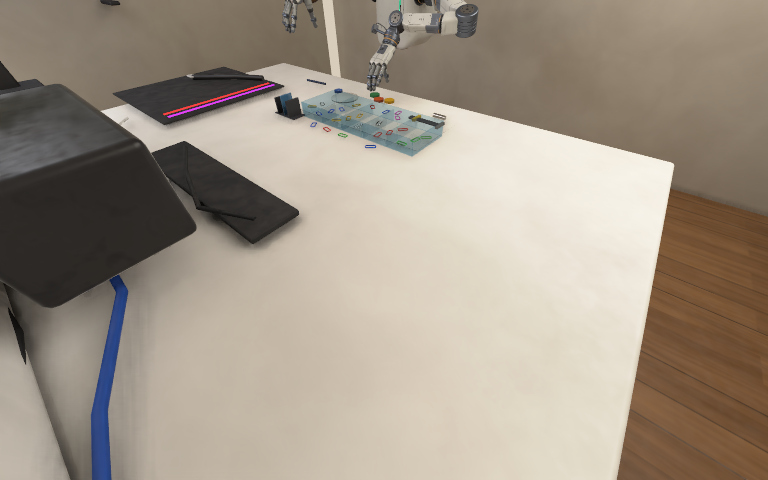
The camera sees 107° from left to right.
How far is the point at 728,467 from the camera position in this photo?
3.037 ft

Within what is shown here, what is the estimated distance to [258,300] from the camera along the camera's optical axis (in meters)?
0.527

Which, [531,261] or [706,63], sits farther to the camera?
[706,63]

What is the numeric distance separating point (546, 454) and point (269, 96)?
1501 mm

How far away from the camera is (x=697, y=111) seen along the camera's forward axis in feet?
5.680

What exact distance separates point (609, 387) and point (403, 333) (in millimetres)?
308

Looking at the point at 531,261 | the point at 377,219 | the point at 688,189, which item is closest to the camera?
the point at 531,261

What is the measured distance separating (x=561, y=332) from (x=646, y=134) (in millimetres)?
2258

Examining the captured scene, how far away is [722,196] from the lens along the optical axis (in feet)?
6.134

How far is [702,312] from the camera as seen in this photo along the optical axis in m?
1.323

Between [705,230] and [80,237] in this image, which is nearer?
[80,237]

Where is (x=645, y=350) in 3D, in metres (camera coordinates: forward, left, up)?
(1.200, -1.100, -0.465)

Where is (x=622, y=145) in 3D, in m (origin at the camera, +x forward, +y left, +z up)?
(2.051, -1.715, 0.680)

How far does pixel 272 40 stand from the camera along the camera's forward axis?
254.8 centimetres

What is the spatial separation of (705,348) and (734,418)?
0.903 ft

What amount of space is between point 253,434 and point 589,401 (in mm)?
465

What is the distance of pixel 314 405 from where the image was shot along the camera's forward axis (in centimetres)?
40.3

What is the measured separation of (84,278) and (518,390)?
2.128 ft

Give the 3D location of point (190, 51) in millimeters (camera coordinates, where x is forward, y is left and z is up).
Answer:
(2134, 1448, 1411)

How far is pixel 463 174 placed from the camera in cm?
82.0

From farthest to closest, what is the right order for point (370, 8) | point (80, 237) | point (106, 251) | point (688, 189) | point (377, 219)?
point (370, 8), point (688, 189), point (377, 219), point (106, 251), point (80, 237)

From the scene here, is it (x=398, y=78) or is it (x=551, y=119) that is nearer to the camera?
(x=551, y=119)

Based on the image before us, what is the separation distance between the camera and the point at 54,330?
48.9cm
